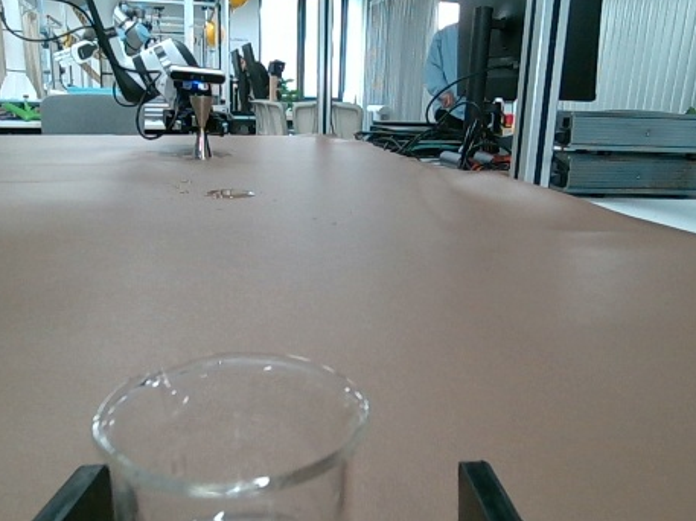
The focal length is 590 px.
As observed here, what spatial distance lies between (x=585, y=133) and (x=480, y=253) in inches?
18.86

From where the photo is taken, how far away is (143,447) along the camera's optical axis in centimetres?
18.5

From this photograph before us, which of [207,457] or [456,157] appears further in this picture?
[456,157]

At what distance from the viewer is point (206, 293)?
359mm

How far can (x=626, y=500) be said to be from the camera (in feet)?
0.60

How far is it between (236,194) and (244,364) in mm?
505

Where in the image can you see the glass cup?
[230,486]

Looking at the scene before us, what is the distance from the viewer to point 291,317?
32.3 cm

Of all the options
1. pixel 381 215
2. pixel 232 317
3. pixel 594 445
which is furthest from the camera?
pixel 381 215

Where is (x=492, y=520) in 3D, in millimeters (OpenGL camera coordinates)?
(30, -54, -122)

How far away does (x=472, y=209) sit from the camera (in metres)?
0.67

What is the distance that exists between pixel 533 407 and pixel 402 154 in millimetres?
1196

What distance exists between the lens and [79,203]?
641mm

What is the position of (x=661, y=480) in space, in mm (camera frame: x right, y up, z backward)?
(101, -71, -193)

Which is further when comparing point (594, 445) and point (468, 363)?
point (468, 363)

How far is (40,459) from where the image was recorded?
0.619 ft

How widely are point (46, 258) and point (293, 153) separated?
0.90 meters

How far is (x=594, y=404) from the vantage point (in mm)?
242
